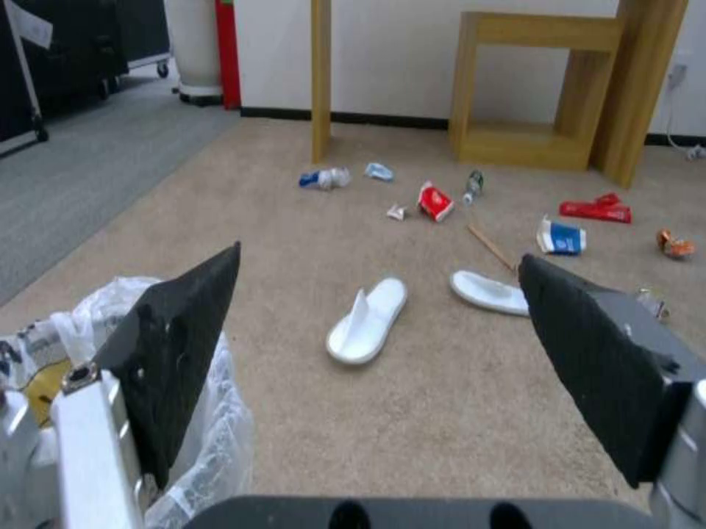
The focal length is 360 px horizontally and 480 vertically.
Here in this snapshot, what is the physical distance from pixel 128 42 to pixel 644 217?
3.16 metres

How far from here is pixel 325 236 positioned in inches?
43.22

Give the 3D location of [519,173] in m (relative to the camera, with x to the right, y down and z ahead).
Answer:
(0.727, -0.308, 1.560)

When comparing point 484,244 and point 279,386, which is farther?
point 484,244

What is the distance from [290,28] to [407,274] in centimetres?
149.8

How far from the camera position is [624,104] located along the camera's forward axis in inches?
58.73

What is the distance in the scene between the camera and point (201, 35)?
2160 mm

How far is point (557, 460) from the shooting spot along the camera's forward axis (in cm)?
58.0

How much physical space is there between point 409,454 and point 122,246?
91.4 cm

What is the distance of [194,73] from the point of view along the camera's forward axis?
224.1 centimetres

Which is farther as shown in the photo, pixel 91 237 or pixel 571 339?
pixel 91 237

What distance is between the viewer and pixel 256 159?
158.3 cm

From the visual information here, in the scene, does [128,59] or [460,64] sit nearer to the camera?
[460,64]

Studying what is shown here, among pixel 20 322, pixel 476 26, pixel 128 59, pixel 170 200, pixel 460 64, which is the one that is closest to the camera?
pixel 20 322

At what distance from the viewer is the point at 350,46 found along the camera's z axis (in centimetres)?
197.4

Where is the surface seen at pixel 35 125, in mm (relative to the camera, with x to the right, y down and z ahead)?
(-1482, -497, 1642)

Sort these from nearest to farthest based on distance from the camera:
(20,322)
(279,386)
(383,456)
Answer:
1. (383,456)
2. (279,386)
3. (20,322)

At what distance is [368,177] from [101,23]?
6.565 feet

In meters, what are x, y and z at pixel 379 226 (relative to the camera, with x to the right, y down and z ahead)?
(0.082, -0.098, 1.151)

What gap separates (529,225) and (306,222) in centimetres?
74.1

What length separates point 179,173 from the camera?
143.6cm

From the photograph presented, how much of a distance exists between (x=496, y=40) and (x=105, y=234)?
1548 mm

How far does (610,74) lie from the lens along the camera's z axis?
57.49 inches
